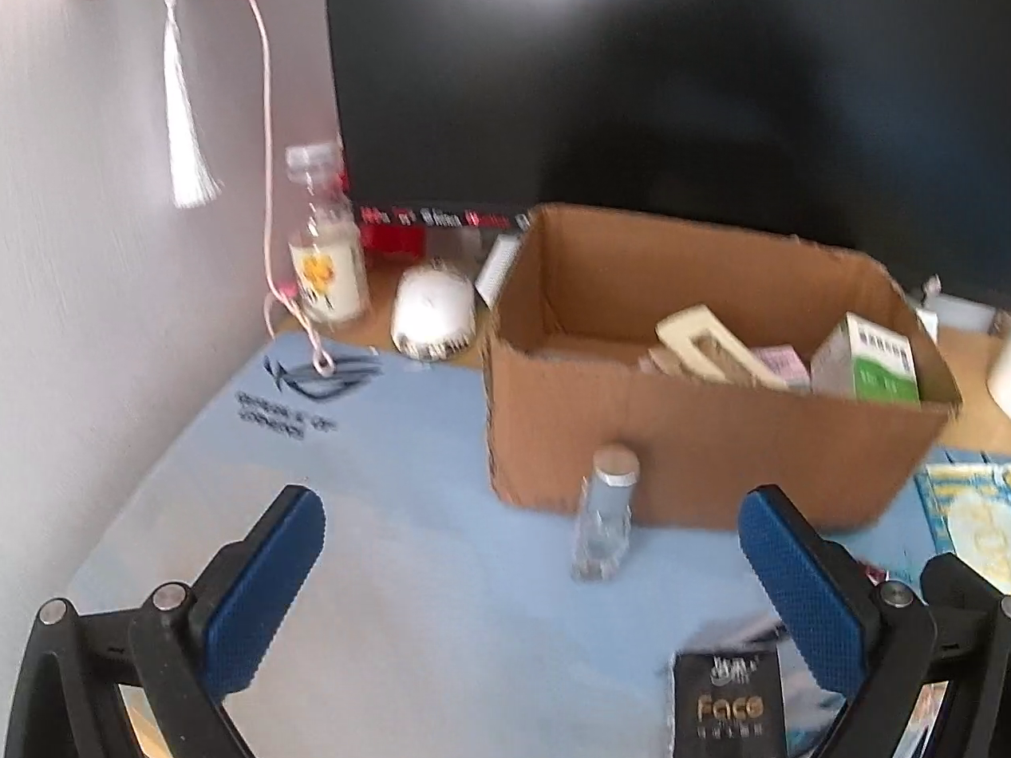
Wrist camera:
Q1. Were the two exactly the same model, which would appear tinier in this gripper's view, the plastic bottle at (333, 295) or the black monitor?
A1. the plastic bottle

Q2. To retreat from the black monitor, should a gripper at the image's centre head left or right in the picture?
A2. left

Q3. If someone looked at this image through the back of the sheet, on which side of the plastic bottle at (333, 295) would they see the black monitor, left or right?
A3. left

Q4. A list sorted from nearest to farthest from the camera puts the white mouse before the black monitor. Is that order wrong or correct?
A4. wrong

